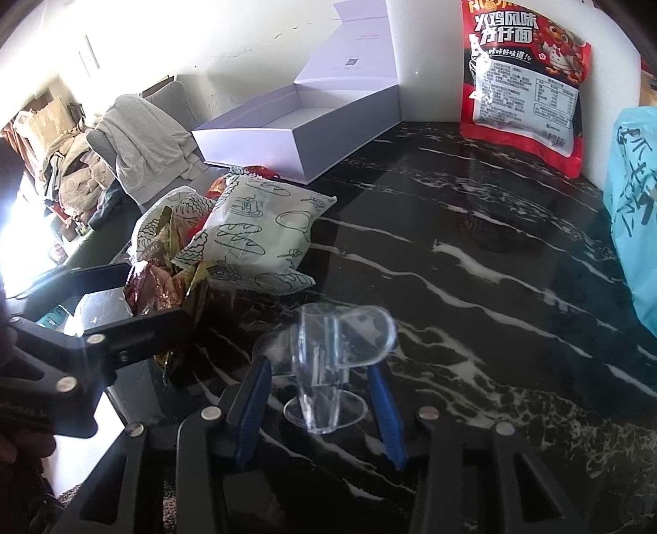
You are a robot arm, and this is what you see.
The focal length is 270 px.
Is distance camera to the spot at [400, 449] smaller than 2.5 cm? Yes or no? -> No
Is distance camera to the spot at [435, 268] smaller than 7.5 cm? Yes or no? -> No
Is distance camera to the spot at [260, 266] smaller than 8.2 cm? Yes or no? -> No
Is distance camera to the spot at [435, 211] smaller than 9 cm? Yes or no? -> No
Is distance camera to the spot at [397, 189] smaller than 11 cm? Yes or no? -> No
